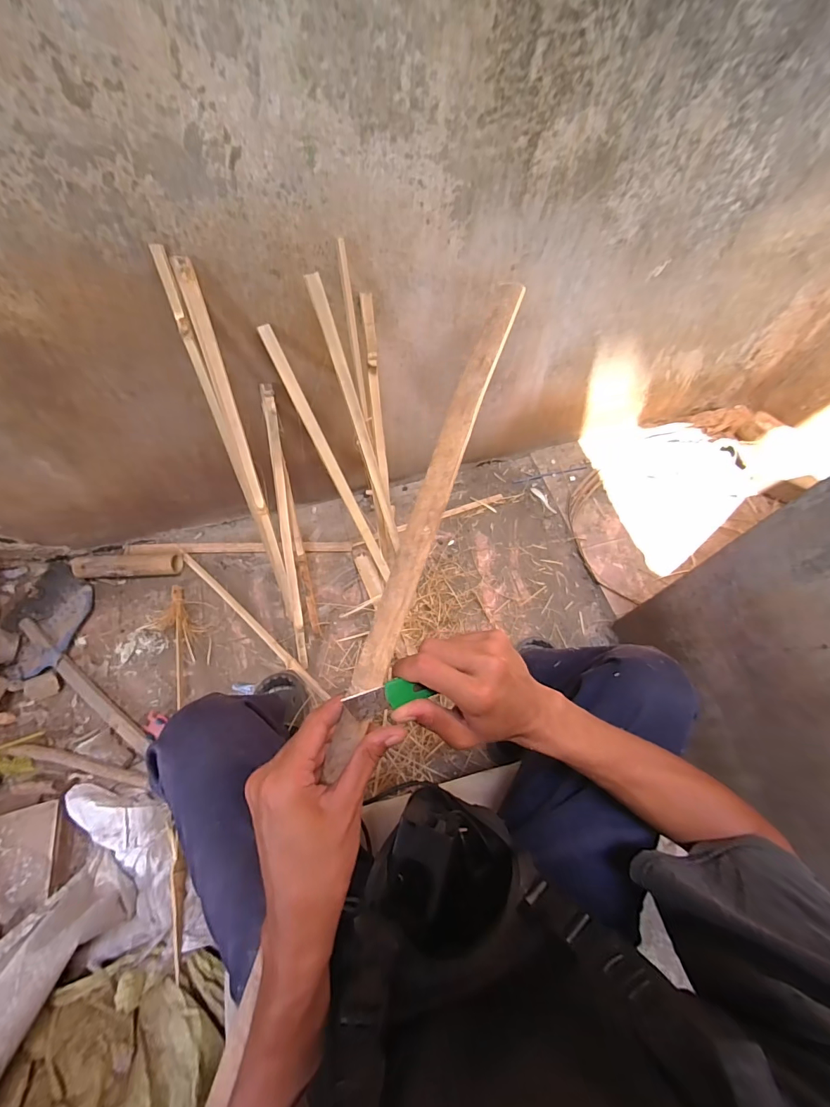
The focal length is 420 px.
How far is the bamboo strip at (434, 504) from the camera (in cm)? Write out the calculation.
Opposite edges: (510, 286), (330, 784)
Physical size: about 39.7 cm
Size in the image = sqrt((510 - 330)^2 + (784 - 286)^2) = 530 px
Depth = focal length * physical size / size in the image = 420 * 39.7 / 530 = 31.5 cm
